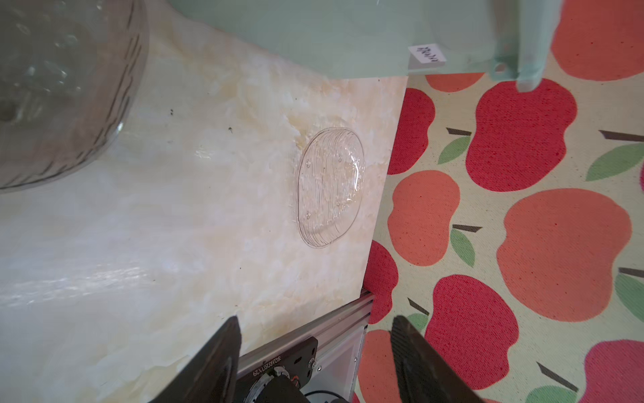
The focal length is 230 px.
Input: The point at (356, 252) is how far from the point at (242, 381)? (in millimetres) Return JSON.
Output: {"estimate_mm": 248}
Input: how far between the point at (472, 138) and the point at (200, 369)
(in millimetres) Return JSON.
Output: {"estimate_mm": 513}
Input: What's the distance to the point at (325, 356) from the camera position? (in millimetres) Return JSON.
Output: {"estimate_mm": 398}
